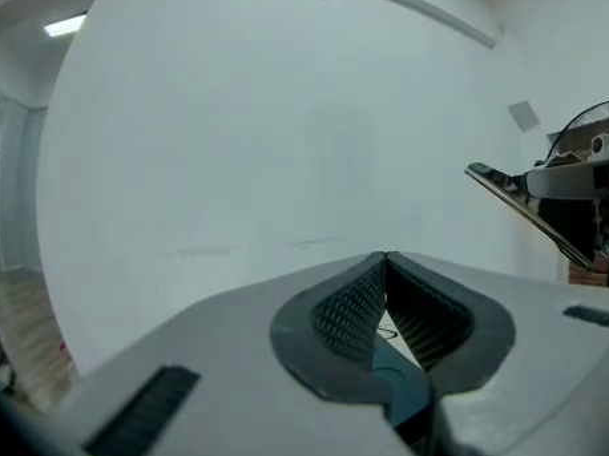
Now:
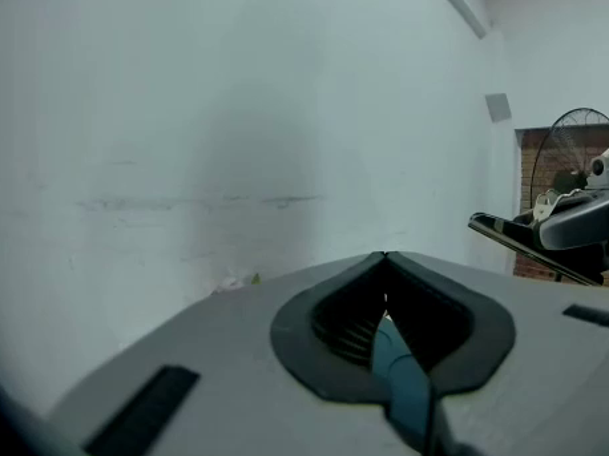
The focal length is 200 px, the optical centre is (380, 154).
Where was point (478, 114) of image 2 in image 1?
[503, 126]
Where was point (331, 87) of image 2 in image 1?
[333, 147]
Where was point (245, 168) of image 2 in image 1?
[273, 220]
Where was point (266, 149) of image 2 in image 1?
[287, 205]
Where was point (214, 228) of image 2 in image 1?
[256, 263]
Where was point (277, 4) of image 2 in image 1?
[278, 93]
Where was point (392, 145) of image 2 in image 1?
[398, 184]
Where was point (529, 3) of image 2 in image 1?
out of view
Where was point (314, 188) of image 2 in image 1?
[328, 230]
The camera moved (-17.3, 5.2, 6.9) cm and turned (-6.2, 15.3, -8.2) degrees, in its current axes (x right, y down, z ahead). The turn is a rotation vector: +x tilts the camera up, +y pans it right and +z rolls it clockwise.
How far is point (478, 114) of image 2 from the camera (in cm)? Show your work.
Match in image 1: (503, 126)
Lens distortion: too large to triangulate
Estimated depth ≈ 115.6 cm
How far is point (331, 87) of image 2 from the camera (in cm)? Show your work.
Match in image 1: (333, 147)
Lens distortion: small
With the camera's turn undone = (333, 147) rotated by (6.2, -15.3, 8.2) degrees = (274, 112)
Parallax in x = 274 - 331 = -57 px
Pixels from centre = 274 - 380 = -106 px
Depth = (focal length × move right - pixels from centre × move ahead) / parallax = (200 × (-17.3) - (-106) × 6.9) / (-57) = (-3460 - (-731.4)) / (-57) = -2728.6 / (-57) = 47.9 cm
